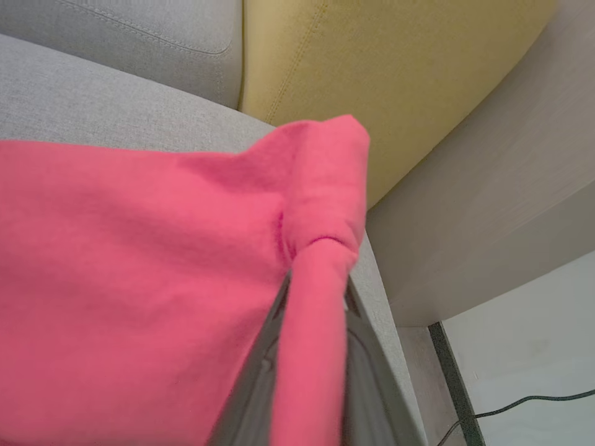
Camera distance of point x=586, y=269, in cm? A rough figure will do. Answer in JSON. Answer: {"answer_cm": 53}
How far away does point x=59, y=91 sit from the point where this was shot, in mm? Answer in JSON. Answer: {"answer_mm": 245}
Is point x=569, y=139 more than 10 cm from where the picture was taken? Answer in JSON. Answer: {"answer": true}
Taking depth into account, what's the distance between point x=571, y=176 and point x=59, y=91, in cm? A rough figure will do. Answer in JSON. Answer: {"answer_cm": 53}
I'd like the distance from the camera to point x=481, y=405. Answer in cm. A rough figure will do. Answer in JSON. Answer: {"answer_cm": 68}
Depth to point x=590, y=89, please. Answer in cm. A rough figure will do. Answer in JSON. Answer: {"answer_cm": 35}
